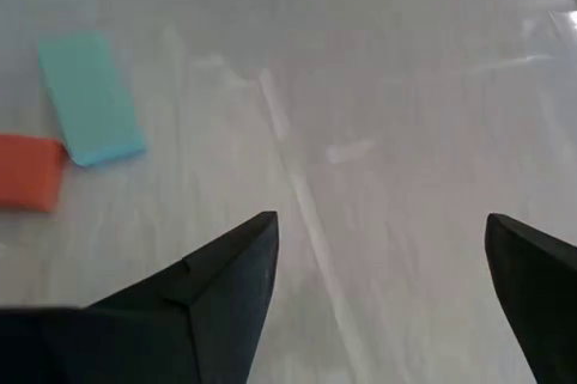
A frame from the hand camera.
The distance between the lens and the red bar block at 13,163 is 16.3 centimetres.
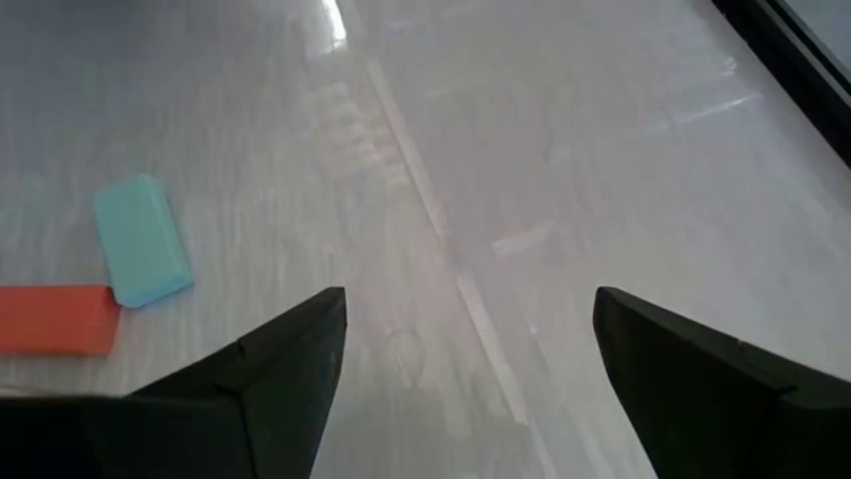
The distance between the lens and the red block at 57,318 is 19.0 centimetres.
